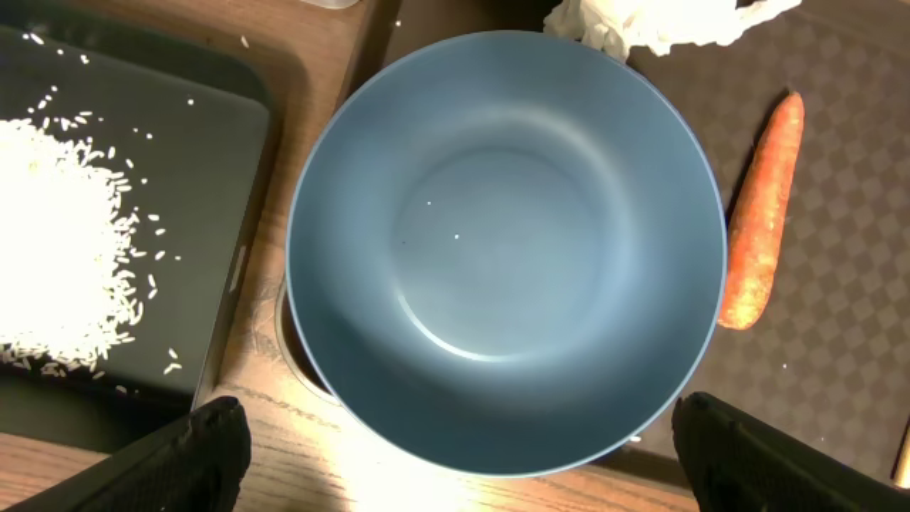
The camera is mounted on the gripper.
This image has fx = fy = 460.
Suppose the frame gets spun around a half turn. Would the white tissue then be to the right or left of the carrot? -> right
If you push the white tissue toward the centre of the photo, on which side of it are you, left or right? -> right
